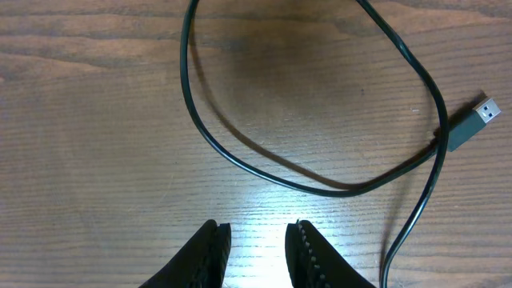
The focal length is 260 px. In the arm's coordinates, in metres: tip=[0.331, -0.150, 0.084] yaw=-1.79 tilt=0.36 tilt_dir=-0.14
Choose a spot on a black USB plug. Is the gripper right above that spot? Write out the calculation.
Black USB plug: at (472, 123)
Going straight down, the gripper lands at: (260, 179)
Error right in the picture ≈ 0.138 m
Error up in the picture ≈ 0.041 m
Picture right, in the arm's axes = (cos(yaw), sin(yaw)) = (cos(-1.79), sin(-1.79)) = (-0.217, -0.976)
Picture up, in the arm's axes = (-sin(yaw), cos(yaw)) = (0.976, -0.217)
Move = error right · picture right + error up · picture up = 0.138 · (-0.217, -0.976) + 0.041 · (0.976, -0.217) = (0.010, -0.144) m
Goal = tip + move = (0.331, -0.150) + (0.010, -0.144) = (0.341, -0.294) m
Distance to move = √(0.010² + (-0.144)²) = 0.144 m
Lined up (within 0.02 m)? 0.144 ≥ 0.02, so no
